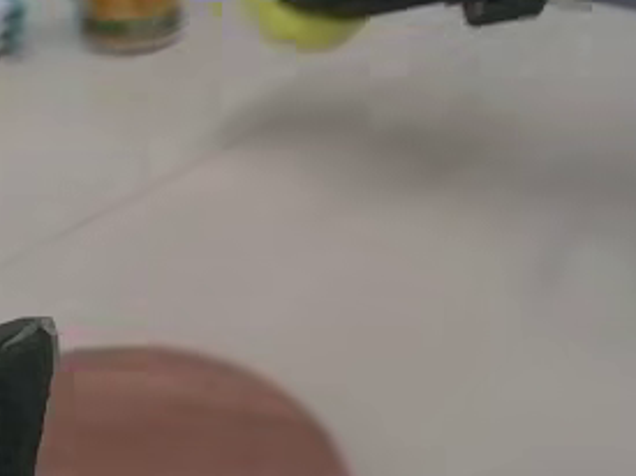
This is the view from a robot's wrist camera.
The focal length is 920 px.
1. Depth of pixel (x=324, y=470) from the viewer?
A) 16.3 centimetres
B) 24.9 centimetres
B)
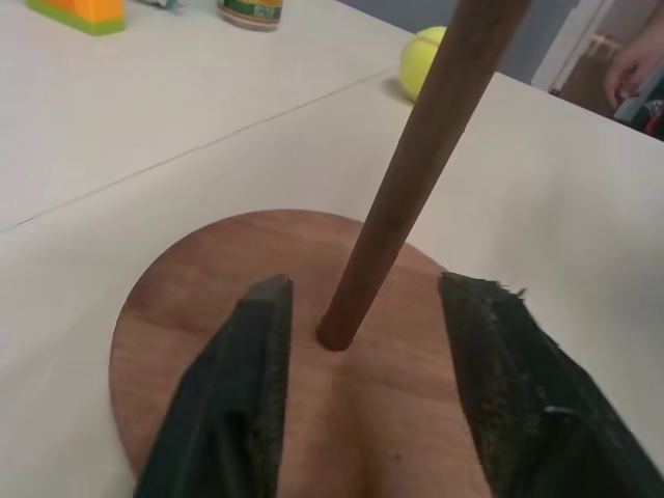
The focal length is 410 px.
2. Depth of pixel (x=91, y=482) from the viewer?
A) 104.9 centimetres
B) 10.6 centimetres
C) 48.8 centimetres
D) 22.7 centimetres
B)
